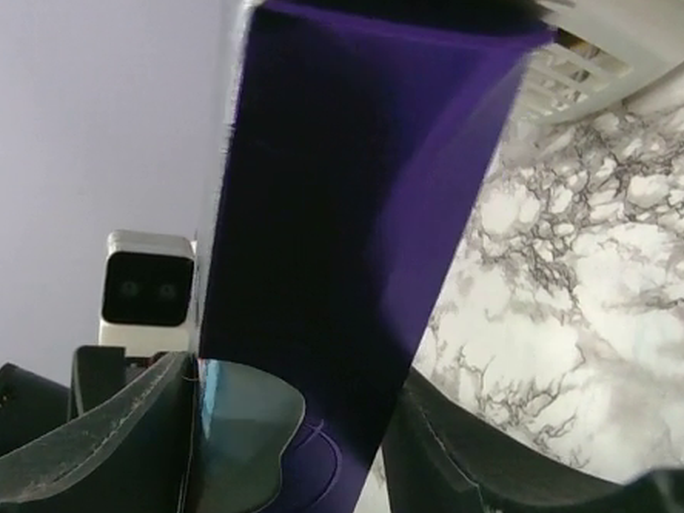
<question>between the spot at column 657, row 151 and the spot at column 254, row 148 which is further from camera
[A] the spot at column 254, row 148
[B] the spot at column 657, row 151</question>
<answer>B</answer>
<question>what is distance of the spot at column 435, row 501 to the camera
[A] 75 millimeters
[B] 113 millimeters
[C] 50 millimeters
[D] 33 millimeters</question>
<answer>A</answer>
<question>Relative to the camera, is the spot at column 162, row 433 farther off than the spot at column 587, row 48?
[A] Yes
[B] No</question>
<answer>B</answer>
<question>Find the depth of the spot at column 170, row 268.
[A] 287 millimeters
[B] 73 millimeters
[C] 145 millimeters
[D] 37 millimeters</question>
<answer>A</answer>
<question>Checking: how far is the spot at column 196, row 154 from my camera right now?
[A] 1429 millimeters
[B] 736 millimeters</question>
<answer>B</answer>
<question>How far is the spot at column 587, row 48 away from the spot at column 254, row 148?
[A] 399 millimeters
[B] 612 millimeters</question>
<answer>A</answer>
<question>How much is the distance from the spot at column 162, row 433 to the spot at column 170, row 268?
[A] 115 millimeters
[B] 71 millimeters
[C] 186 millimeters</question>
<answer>C</answer>
